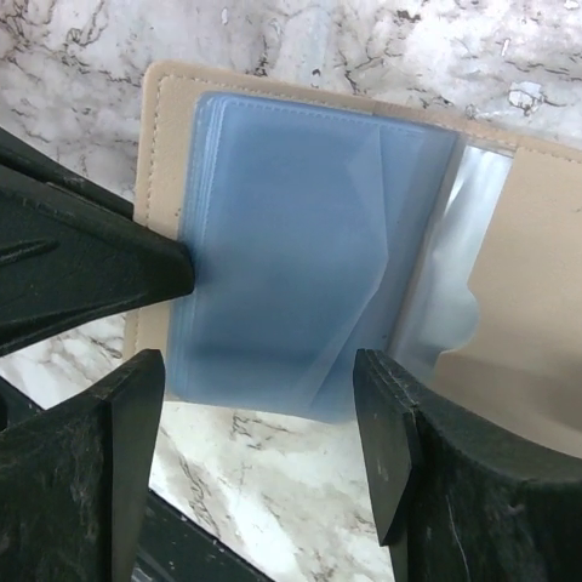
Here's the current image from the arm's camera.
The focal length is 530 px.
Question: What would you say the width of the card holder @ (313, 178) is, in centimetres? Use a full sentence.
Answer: For the card holder @ (313, 178), the width is 6.2cm.

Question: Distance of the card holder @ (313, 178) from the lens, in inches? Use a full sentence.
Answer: Measured from the camera, the card holder @ (313, 178) is 5.1in away.

